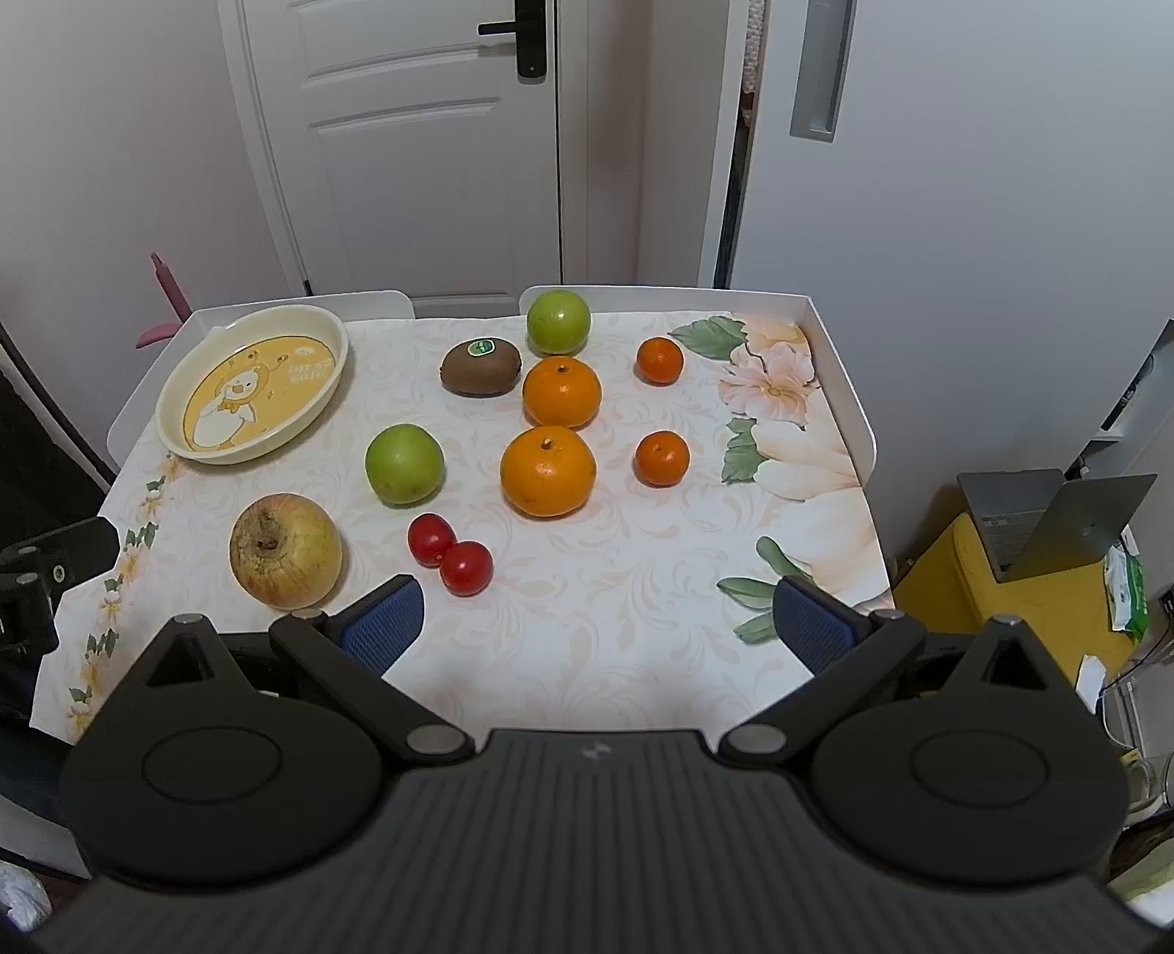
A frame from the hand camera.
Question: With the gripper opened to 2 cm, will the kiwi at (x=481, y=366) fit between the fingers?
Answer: no

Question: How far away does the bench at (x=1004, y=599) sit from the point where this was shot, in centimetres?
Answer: Close to 64.7 cm.

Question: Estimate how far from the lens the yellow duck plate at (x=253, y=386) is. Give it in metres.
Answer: Maybe 0.443 m.

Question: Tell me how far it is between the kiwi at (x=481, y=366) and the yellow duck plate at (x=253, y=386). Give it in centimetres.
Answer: Approximately 23.4 cm.

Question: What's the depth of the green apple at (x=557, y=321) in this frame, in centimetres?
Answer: 44.5 cm.

